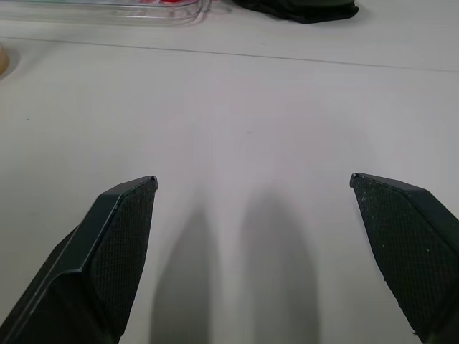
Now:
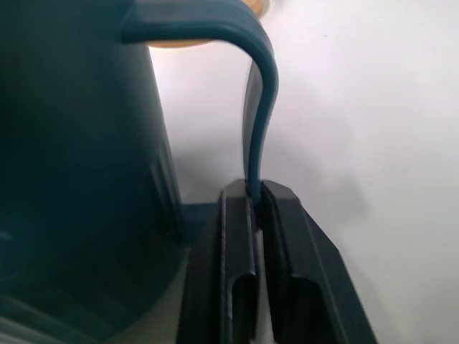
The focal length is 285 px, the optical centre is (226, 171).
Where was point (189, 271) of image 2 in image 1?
on the gripper
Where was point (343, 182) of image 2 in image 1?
out of view
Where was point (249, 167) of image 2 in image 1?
out of view
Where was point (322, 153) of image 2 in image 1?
out of view
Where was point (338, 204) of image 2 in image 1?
out of view
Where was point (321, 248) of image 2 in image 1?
on the gripper
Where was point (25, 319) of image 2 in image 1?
out of view
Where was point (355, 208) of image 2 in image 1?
out of view
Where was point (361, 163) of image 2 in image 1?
out of view
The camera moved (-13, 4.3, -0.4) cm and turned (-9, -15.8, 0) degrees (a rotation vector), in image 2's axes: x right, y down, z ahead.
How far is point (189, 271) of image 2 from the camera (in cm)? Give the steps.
In image 1: it moves with the camera, so can't triangulate
Estimated depth ≈ 6.0 cm
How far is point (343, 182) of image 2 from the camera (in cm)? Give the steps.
In image 1: out of view, so can't triangulate
Estimated depth ≈ 12.7 cm
